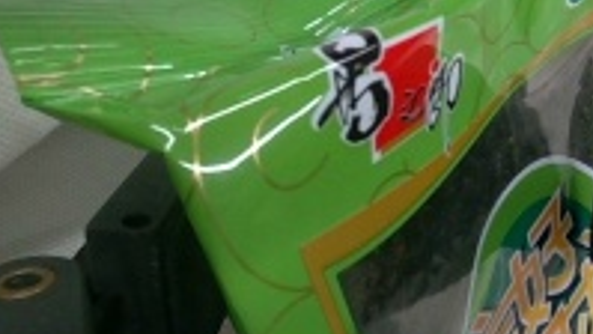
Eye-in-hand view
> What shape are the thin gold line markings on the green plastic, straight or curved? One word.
Curved
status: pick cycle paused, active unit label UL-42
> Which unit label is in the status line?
UL-42
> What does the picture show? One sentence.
A close-up of a glossy green packet with dark contents, next to black gripper parts.
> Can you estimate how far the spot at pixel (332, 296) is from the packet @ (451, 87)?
The distance is about 2.4 cm.
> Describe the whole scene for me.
A shiny green plastic packet with gold line decoration and East Asian lettering fills most of the view, with a see-through area showing dark contents. Black gripper parts are at the lower left. A pale grey surface shows behind them.
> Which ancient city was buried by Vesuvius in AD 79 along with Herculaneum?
Pompeii
